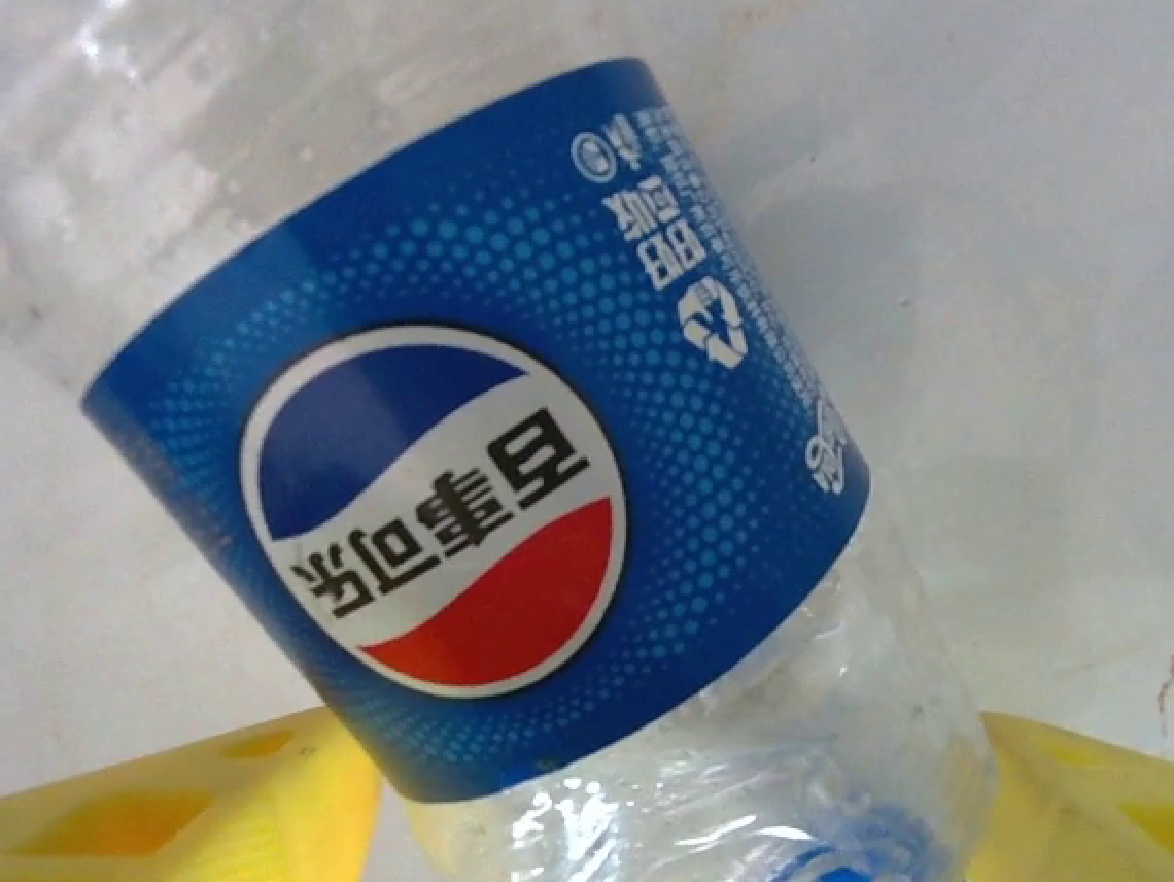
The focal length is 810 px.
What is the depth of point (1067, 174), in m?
0.10
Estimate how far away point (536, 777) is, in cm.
6.9
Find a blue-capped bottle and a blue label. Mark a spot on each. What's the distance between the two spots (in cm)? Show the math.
Blue-capped bottle: pixel (373, 250), depth ≈ 5.9 cm
Blue label: pixel (491, 425), depth ≈ 6.2 cm
Difference in the image plane ≈ 1.5 cm
Depth difference = 6.2 - 5.9 = 0.3 cm
Straight-line distance = √(difference in the image plane² + depth difference²) = √(1.5² + 0.3²) = 1.5 cm
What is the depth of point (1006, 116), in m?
0.10
